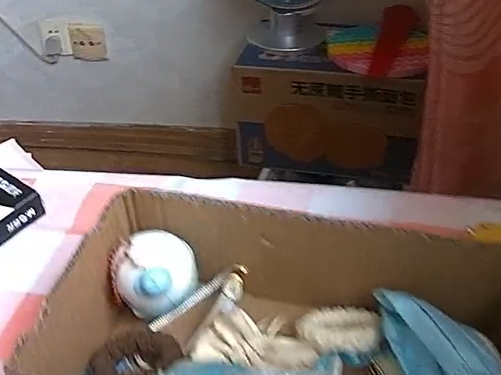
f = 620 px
Check this for me: is the white toy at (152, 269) wider than 3 cm? Return JSON. Answer: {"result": true}
would the cardboard box at (314, 116) travel farther from the camera or closer to it on its way to the white toy? Return JSON. Answer: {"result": "closer"}
Could you work out how the blue face mask at (442, 355) must move to reach the white toy at (152, 269), in terms of the camera's left/right, up/down and forward/back? Answer in cm. Use signs: + is right and down and forward. Return JSON. Answer: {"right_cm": -13.3, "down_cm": -3.5, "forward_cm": 6.3}
Which horizontal direction in the frame leads the white toy to the cardboard box at (314, 116)? Return JSON. Answer: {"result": "right"}
With respect to the image's vertical axis, is the blue face mask displaced down or up from the cardboard box at (314, 116)? Return JSON. Answer: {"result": "down"}
